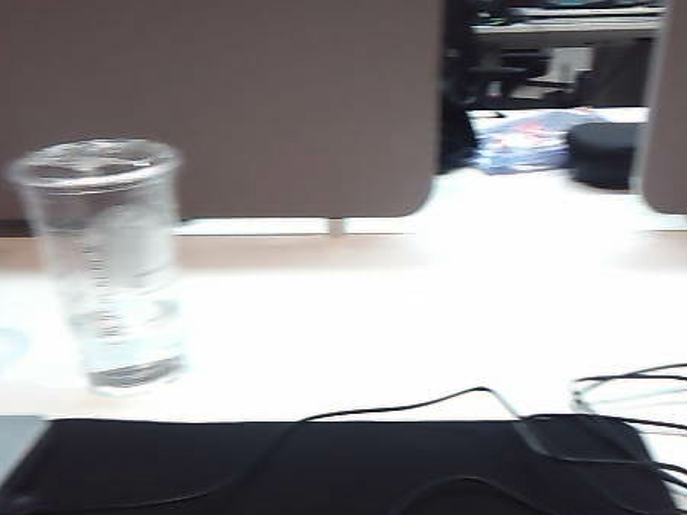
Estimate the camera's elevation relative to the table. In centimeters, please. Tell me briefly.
It's 23.8 centimetres up.
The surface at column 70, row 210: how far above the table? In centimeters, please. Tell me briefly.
Its height is 12.5 centimetres.
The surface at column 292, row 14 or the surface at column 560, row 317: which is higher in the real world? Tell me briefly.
The surface at column 292, row 14 is higher.
